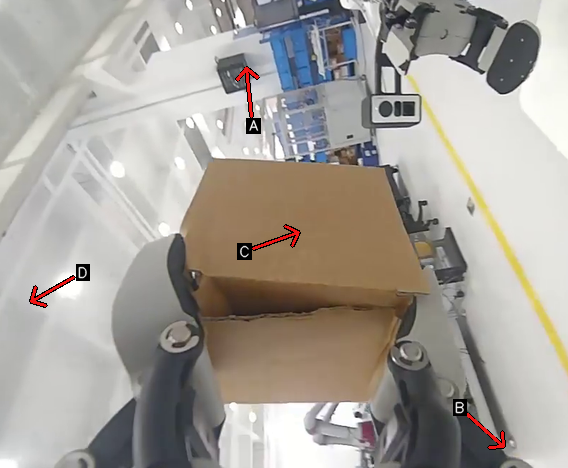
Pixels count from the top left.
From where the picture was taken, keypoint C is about 0.12 m away.
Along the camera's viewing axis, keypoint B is 2.42 m out.
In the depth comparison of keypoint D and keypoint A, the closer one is keypoint D.
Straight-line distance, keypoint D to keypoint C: 7.30 m.
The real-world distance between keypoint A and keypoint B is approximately 7.82 m.
